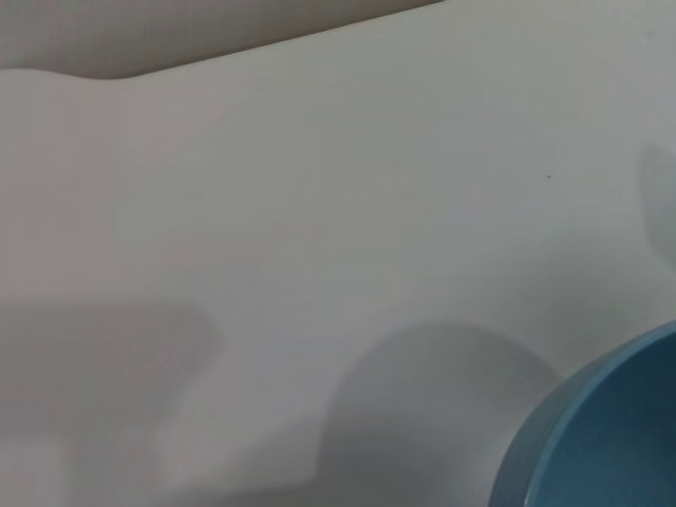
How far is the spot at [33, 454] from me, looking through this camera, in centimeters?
The spot at [33, 454] sits about 24.3 centimeters away.
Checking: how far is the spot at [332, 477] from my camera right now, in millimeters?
Close to 258 millimeters.
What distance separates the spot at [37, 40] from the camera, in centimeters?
Approximately 34.3 centimeters.
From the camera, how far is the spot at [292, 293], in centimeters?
29.2 centimeters.
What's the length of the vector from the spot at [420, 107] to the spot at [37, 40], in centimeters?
I get 21.1 centimeters.
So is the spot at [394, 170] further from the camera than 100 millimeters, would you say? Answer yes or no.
Yes.
